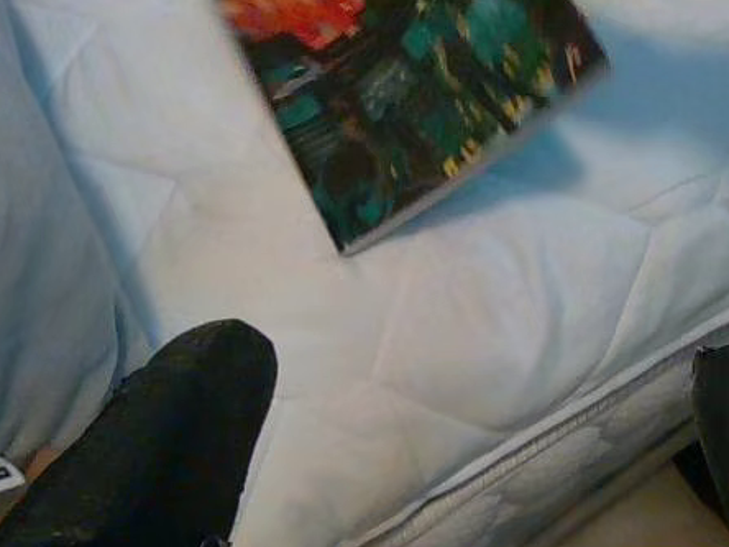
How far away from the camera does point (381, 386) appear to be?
0.299 metres

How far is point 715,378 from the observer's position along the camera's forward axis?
0.300 ft

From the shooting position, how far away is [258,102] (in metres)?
0.361

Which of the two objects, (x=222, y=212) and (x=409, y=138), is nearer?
(x=409, y=138)

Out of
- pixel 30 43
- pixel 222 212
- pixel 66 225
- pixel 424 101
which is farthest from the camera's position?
pixel 30 43

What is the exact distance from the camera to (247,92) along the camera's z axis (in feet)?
1.200

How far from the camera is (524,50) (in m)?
0.263

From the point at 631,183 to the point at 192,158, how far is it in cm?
22.1

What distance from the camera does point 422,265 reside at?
0.310 metres

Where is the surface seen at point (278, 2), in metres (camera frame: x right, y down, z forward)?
(-0.041, -0.129, 0.332)

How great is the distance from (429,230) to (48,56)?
0.252m

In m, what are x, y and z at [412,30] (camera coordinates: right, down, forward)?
(0.021, -0.104, 0.291)

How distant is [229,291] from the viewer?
1.039 ft

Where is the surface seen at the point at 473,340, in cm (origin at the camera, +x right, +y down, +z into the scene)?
(5.1, 3.2, 30.6)

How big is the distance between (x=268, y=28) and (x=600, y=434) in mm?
284

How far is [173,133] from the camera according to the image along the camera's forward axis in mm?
363

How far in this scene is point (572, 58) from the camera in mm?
252

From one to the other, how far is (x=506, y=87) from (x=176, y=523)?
9.28 inches

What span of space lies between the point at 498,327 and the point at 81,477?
0.258m

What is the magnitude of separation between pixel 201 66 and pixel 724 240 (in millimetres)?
293

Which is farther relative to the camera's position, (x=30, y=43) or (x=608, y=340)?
(x=30, y=43)

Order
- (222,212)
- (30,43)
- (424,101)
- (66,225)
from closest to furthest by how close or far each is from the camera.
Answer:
(66,225) → (424,101) → (222,212) → (30,43)

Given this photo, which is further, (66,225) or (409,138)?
(409,138)
